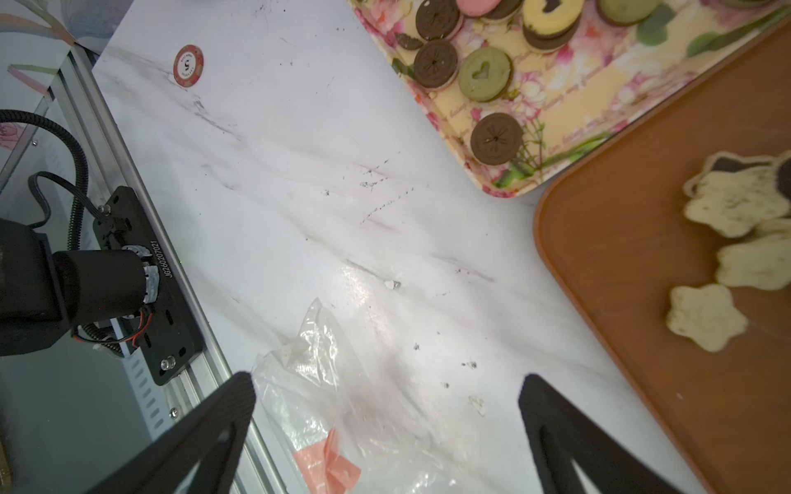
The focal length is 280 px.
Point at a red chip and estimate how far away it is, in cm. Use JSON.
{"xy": [188, 65], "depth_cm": 28.1}
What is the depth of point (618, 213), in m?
0.16
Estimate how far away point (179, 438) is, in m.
0.07
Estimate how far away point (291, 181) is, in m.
0.24
